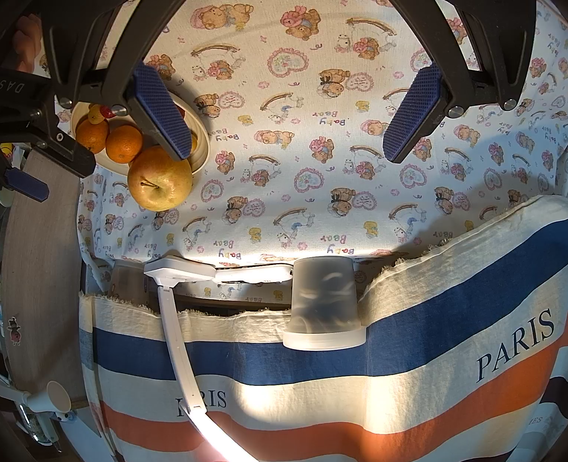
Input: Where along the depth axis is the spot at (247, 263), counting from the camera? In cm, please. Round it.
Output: 29 cm.
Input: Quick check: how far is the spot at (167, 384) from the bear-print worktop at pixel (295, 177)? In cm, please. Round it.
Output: 36 cm.
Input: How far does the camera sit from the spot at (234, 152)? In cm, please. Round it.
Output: 29 cm.
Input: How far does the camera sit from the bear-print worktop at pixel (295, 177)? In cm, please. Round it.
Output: 28 cm.
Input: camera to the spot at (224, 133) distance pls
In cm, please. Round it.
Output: 26 cm.
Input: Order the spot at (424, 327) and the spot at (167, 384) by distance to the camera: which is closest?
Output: The spot at (424, 327).
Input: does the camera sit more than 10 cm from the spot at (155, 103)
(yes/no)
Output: No.
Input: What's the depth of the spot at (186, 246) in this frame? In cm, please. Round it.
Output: 29 cm.
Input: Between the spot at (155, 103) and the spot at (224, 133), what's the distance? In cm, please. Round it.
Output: 21 cm.
